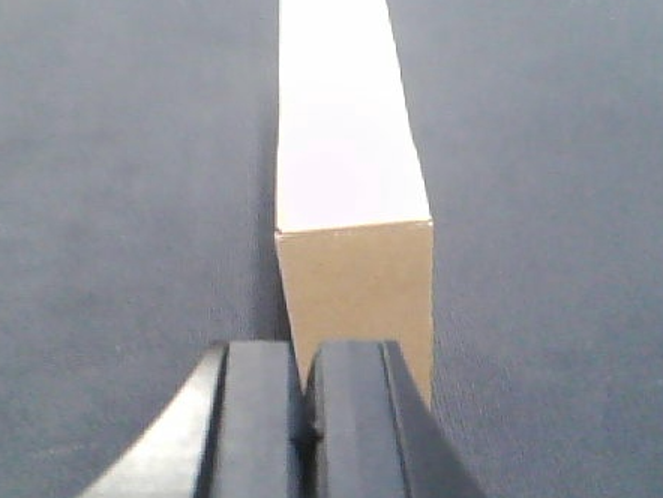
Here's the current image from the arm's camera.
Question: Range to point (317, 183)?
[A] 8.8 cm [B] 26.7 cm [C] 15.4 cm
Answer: [B] 26.7 cm

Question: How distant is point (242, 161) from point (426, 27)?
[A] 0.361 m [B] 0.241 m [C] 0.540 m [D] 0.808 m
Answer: [B] 0.241 m

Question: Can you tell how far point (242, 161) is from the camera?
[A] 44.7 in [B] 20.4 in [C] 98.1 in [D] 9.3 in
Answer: [B] 20.4 in

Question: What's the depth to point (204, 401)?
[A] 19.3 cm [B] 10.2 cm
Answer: [B] 10.2 cm

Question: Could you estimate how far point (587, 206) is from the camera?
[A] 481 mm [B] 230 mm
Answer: [A] 481 mm

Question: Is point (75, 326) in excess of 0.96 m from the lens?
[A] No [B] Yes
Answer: [A] No

